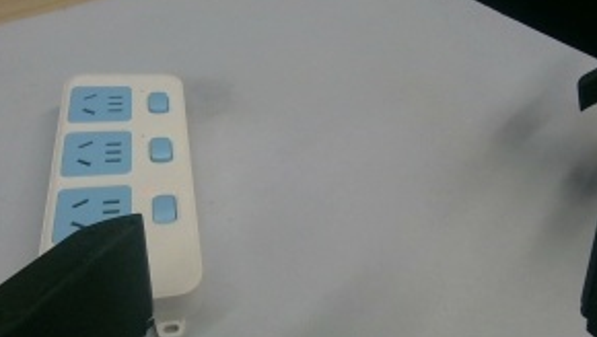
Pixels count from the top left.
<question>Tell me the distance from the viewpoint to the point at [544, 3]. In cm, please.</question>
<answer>Estimated at 60.1 cm.</answer>
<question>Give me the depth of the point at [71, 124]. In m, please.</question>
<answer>About 0.259 m from the camera.</answer>
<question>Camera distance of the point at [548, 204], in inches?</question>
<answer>Somewhere near 12.5 in.</answer>
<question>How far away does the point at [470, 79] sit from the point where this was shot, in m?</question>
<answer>Its depth is about 0.421 m.</answer>
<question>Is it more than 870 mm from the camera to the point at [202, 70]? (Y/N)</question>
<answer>N.</answer>
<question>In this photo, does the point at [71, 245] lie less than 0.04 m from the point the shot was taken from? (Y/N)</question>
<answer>N.</answer>
